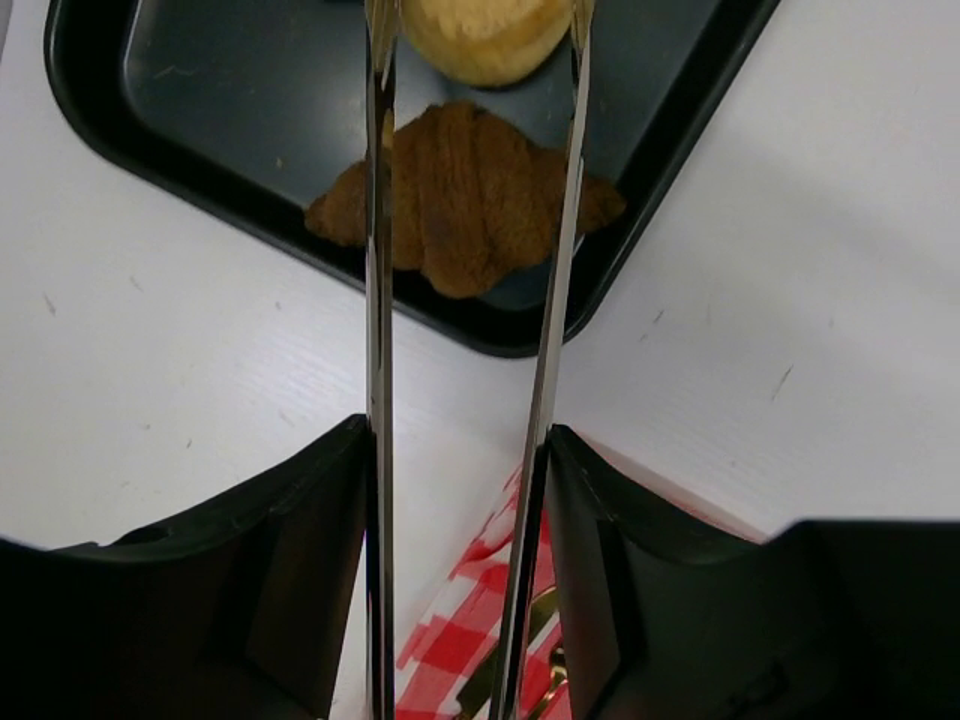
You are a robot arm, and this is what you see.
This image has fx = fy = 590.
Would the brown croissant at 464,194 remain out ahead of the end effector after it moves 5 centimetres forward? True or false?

true

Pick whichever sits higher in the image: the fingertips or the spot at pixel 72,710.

the fingertips

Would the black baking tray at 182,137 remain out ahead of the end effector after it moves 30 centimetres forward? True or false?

false

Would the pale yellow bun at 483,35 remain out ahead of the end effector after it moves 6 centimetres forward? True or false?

true

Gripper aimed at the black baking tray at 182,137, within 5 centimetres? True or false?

false

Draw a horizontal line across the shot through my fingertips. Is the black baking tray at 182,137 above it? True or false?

true

